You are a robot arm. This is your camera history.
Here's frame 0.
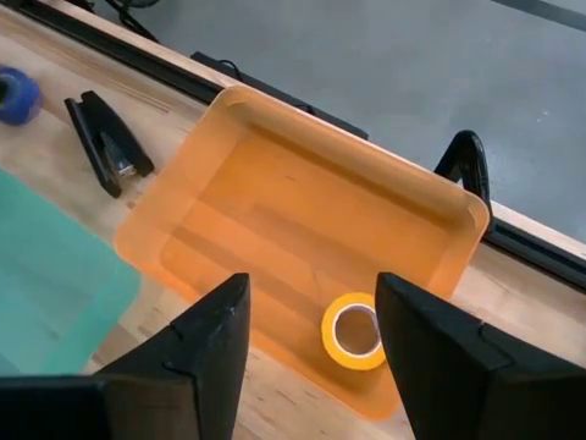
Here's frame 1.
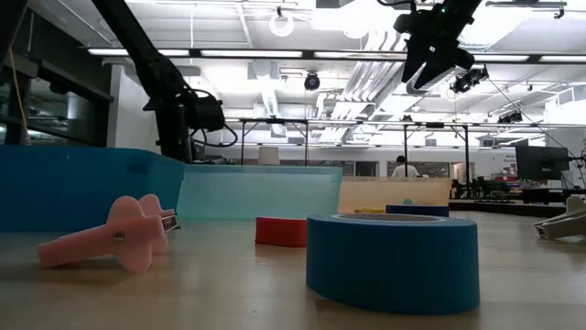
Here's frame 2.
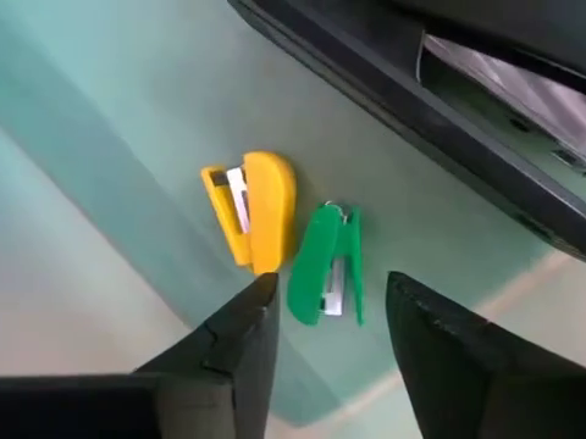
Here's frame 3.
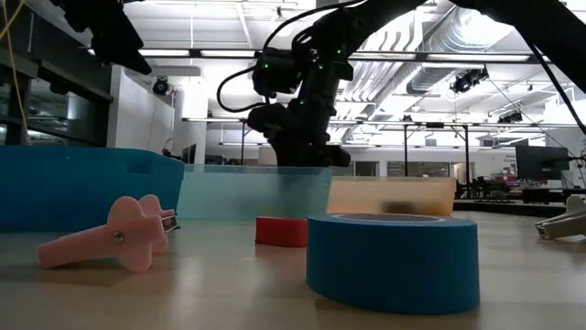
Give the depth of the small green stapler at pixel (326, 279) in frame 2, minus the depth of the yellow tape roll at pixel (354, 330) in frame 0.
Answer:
-0.220m
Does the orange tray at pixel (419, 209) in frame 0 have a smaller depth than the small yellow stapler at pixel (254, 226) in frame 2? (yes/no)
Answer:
no
